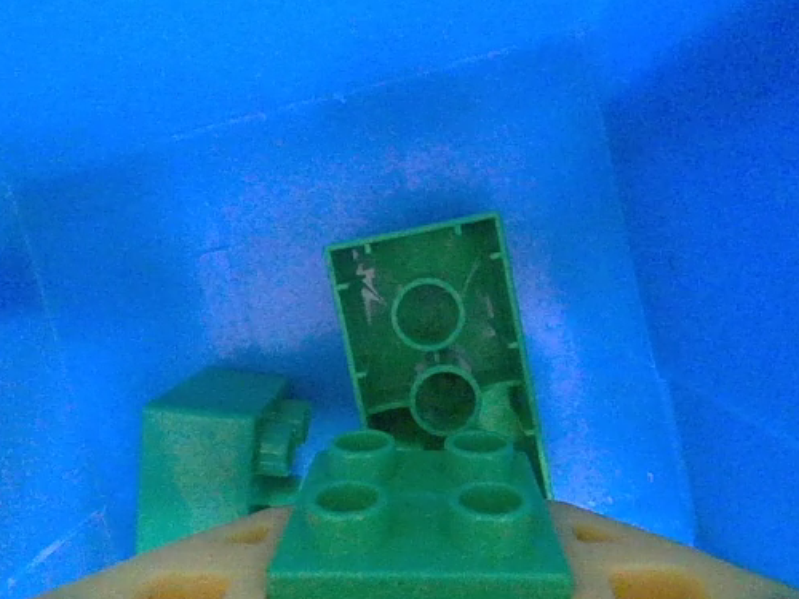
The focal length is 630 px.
Question: To drop the green lego at column 222, row 435 out of the shot soonest, which way should the camera pan, right or left?
Answer: right

Question: With the gripper at the image centre, which of its sides is less likely to bump the green lego at column 222, row 435, right or left?
Answer: right

